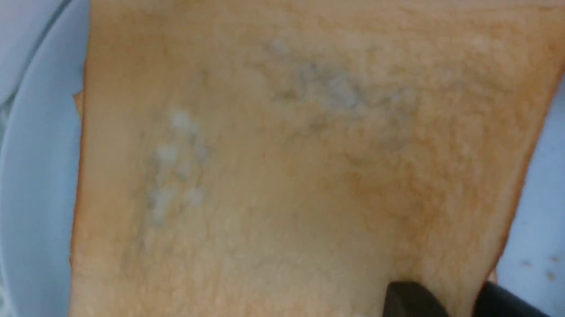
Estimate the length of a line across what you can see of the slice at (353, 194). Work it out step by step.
Real size: about 9.6 cm
Opposite edges: (77, 194), (520, 194)
Size in pixels = 520 - 77 = 443 px
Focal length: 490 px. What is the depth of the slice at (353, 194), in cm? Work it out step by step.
Distance = focal length * real size / size in pixels = 490 * 9.6 / 443 = 10.6 cm
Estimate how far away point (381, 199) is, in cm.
10.3
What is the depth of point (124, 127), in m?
0.110
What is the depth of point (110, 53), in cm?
10.8
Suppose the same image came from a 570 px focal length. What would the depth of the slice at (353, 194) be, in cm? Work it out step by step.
Distance = focal length * real size / size in pixels = 570 * 9.6 / 443 = 12.4 cm
